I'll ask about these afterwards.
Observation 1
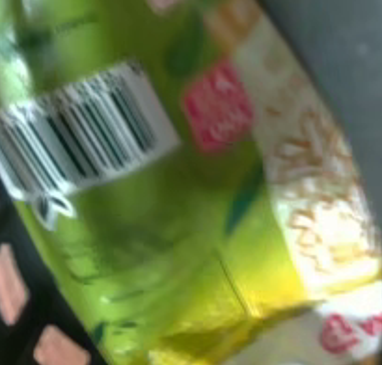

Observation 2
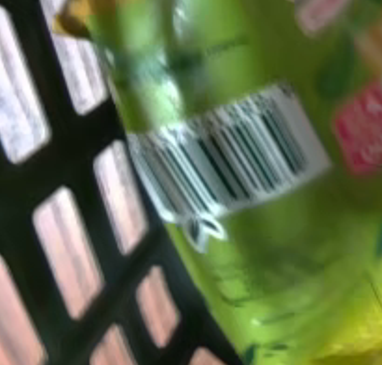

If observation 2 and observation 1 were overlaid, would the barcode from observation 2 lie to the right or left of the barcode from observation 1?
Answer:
right
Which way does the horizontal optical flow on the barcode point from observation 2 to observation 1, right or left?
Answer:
left
